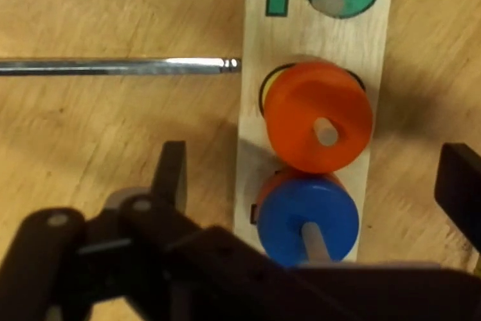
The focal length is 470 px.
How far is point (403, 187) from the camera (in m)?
0.20
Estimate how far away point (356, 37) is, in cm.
17.6
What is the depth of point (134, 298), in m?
0.11
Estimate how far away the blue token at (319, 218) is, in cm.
17.3
